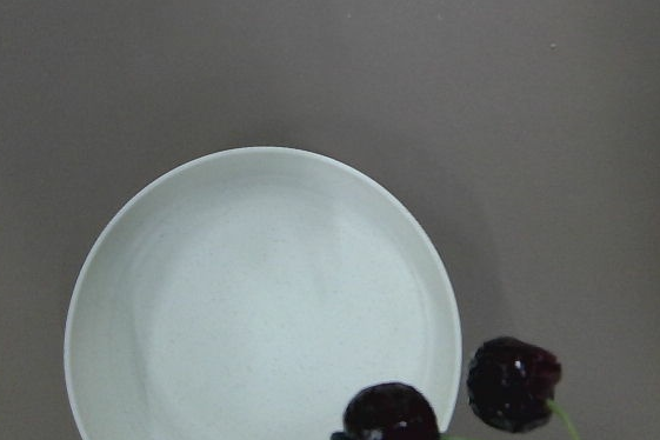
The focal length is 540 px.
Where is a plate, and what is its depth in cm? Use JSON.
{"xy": [262, 285], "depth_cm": 29.8}
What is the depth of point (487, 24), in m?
0.316
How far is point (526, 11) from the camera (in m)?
0.317
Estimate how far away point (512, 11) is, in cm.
31.7
